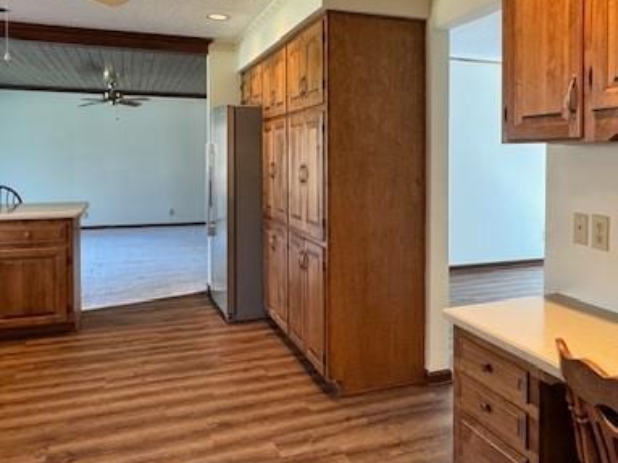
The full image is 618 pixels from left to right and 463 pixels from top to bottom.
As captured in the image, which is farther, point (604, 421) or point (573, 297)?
point (573, 297)

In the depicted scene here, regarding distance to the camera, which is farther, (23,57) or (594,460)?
(23,57)

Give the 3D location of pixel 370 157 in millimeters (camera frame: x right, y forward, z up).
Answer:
(359, 3216, 432)

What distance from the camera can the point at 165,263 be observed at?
7341 millimetres

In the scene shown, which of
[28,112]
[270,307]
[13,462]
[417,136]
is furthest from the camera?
[28,112]

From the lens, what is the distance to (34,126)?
392 inches

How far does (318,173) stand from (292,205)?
63 cm

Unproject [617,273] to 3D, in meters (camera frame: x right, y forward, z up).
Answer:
(1.08, 1.92, -0.15)

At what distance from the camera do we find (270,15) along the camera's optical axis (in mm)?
4060

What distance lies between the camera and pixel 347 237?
10.6 feet

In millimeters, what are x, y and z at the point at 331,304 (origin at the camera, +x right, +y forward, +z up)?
(138, 3270, -401)

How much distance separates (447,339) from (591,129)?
216 centimetres

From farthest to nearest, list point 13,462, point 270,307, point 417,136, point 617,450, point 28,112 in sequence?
1. point 28,112
2. point 270,307
3. point 417,136
4. point 13,462
5. point 617,450

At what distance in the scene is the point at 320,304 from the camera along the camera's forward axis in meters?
3.38

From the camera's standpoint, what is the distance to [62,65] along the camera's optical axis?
7.66 meters

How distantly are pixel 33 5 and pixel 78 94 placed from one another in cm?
631

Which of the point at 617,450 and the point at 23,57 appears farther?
the point at 23,57

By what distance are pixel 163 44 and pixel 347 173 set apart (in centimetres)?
286

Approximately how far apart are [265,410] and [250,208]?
196 cm

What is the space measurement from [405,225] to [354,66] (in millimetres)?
971

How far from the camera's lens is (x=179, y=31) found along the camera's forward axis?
16.3 ft

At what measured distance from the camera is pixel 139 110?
413 inches

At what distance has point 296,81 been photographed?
3.66m
